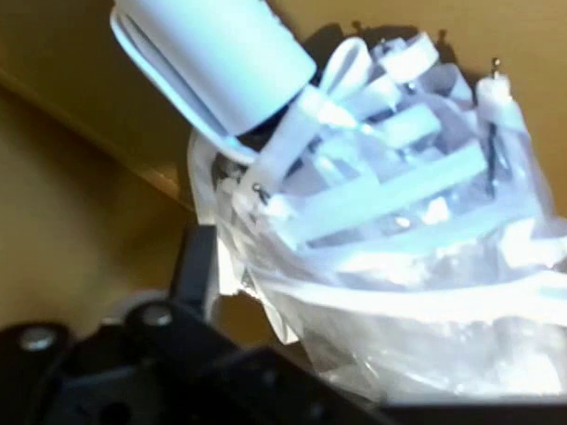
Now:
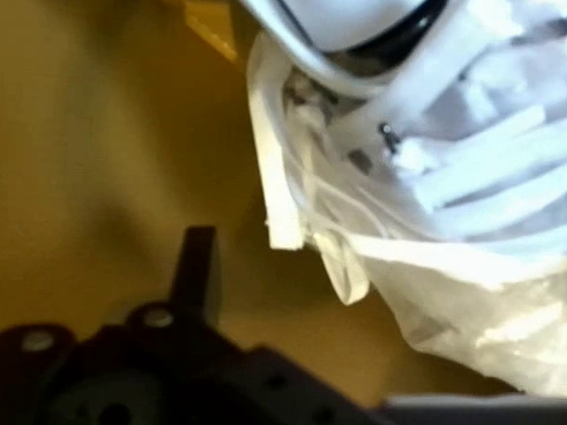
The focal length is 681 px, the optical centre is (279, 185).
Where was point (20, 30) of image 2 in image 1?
out of view
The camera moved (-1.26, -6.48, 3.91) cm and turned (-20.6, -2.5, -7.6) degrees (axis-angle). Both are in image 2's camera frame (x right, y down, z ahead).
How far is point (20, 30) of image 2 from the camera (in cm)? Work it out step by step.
Same point in image 1: out of view, so can't triangulate
Estimated depth ≈ 18.9 cm
